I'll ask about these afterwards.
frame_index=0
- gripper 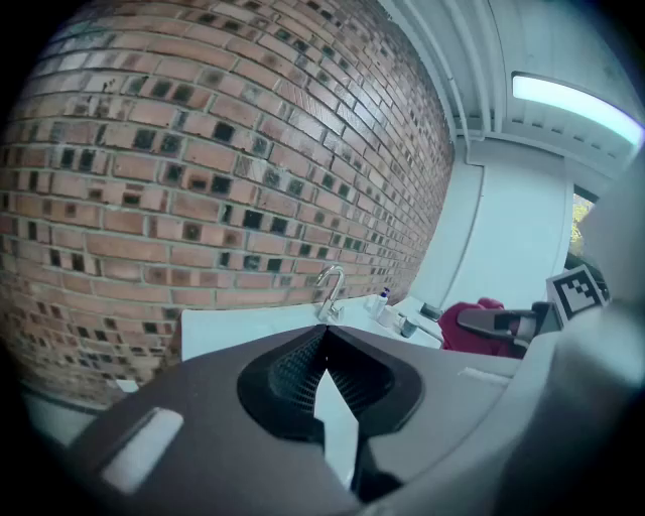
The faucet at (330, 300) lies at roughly fifty-nine centimetres from the camera.
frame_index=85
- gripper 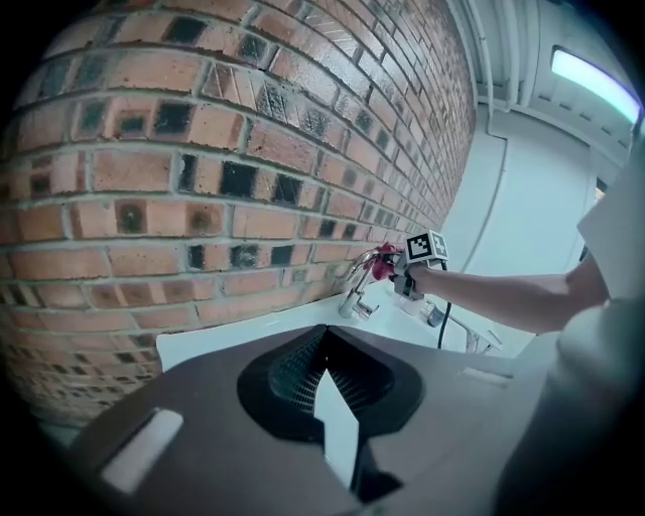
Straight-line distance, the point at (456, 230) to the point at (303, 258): one hundred sixty-two centimetres.
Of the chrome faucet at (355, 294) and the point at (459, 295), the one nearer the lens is the point at (459, 295).
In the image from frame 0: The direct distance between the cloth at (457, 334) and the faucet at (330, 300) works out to forty-eight centimetres.
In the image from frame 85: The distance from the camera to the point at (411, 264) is thirty-two centimetres.
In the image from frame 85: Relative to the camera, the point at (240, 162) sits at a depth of seventeen centimetres.
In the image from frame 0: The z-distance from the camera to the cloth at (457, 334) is fifteen centimetres.
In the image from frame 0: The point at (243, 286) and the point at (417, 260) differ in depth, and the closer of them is the point at (243, 286).
